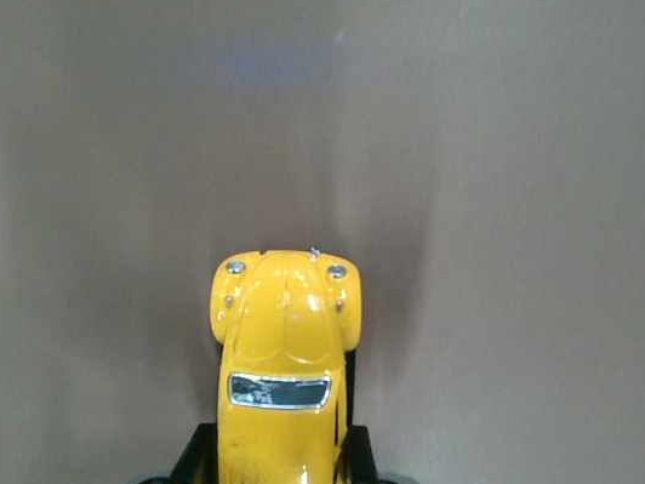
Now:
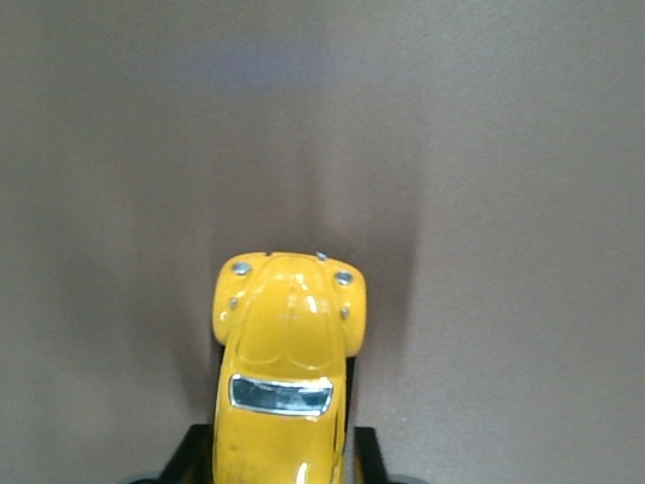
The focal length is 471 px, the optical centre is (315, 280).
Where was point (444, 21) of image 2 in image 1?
[419, 317]
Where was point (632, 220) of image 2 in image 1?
[590, 480]
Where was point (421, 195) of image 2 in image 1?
[399, 457]
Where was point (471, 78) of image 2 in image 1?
[443, 363]
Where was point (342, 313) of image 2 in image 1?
moved
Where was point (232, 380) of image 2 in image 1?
moved
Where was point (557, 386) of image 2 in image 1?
out of view
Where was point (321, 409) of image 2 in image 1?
moved
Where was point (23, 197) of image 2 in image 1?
[48, 446]
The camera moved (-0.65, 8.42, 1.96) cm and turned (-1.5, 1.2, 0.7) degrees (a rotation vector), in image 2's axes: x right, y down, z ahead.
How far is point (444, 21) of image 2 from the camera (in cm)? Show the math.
In image 1: (419, 317)
Lens distortion: small
Corrected for the turn = (419, 317) rotated by (1.5, -1.2, -0.7) degrees = (409, 303)
Shift in y = 303 - 21 = 282 px
Pixels from centre = 303 - 280 = 23 px
Depth = (focal length · move down - pixels from centre · move ahead) / shift = (471 · 8.42 - 23 · 1.96) / 282 = (3965.82 - 45.08) / 282 = 3920.74 / 282 = 13.9 cm
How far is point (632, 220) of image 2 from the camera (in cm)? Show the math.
In image 1: (590, 480)
Lens distortion: small
Corrected for the turn = (590, 480) rotated by (1.5, -1.2, -0.7) degrees = (576, 460)
Shift in y = 460 - 220 = 240 px
Pixels from centre = 460 - 280 = 180 px
Depth = (focal length · move down - pixels from centre · move ahead) / shift = (471 · 8.42 - 180 · 1.96) / 240 = (3965.82 - 352.8) / 240 = 3613.02 / 240 = 15.1 cm
